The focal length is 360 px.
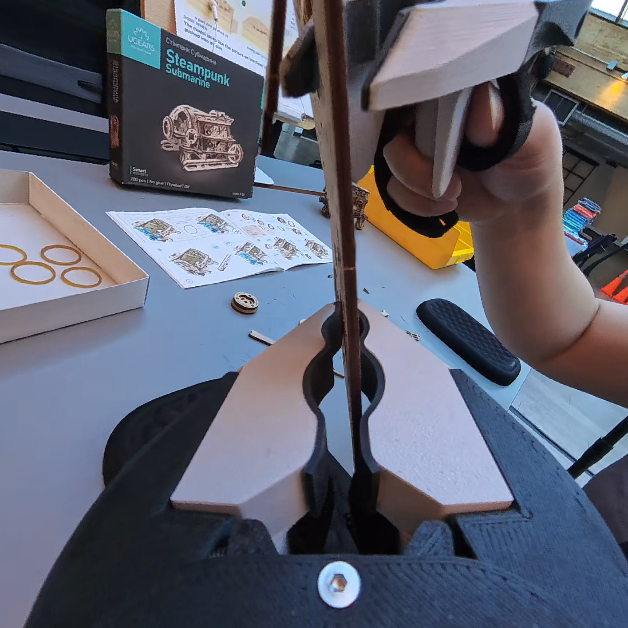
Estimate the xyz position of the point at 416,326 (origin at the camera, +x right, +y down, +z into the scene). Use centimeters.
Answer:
(15.8, 2.0, 52.6)

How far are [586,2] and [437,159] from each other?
0.218 feet

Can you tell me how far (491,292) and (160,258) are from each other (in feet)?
1.088

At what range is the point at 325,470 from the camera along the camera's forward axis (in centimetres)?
24.1

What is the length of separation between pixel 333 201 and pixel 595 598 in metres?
0.090

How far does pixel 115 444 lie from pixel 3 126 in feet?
1.551

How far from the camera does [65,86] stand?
122.8 cm

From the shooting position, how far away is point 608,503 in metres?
0.279

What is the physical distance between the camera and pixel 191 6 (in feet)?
1.651

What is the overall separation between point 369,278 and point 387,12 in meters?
0.480

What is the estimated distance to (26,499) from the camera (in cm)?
19.0

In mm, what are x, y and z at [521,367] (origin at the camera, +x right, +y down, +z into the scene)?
(330, 85, 532)

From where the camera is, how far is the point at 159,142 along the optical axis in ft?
1.573

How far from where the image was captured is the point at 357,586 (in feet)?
0.157

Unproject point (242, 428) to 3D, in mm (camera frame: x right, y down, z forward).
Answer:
(-15, 26, 80)

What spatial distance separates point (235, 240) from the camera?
484 millimetres

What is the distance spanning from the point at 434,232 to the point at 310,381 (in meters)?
0.152

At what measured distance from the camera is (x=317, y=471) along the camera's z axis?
0.072 metres
